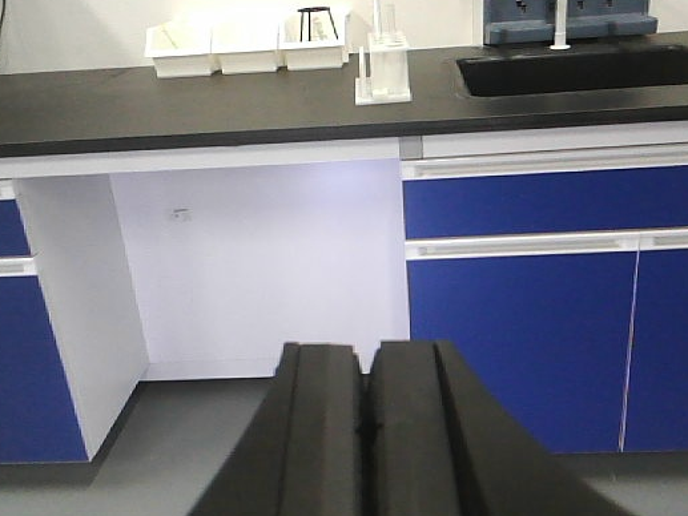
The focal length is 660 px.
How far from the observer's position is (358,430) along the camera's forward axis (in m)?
0.092

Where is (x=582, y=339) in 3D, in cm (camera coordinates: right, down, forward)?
(41.9, 14.4, 116.8)

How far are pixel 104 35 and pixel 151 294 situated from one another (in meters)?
0.712

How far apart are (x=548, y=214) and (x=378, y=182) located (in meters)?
0.472

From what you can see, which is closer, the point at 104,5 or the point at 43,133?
the point at 43,133

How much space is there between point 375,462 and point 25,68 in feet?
6.560

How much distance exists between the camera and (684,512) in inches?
47.33

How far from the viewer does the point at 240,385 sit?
5.510 feet

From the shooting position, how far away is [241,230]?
153.9 cm

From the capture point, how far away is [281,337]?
164.8 centimetres

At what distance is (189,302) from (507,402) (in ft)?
2.614

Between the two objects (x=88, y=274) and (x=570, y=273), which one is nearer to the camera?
(x=570, y=273)

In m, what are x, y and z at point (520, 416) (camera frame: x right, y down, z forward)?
(0.331, 0.296, 1.252)

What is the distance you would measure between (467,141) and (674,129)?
31.5 centimetres

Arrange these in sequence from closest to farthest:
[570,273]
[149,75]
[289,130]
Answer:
[289,130]
[570,273]
[149,75]

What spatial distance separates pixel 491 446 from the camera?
84 mm

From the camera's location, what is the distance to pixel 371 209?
1.490m

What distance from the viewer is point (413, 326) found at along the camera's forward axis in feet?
3.918

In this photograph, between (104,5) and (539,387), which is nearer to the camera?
(539,387)

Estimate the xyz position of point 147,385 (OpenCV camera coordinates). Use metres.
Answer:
(-0.496, 0.320, 1.717)

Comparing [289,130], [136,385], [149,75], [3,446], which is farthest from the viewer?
[136,385]

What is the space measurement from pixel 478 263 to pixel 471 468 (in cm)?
107.1

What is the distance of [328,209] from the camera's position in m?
1.498
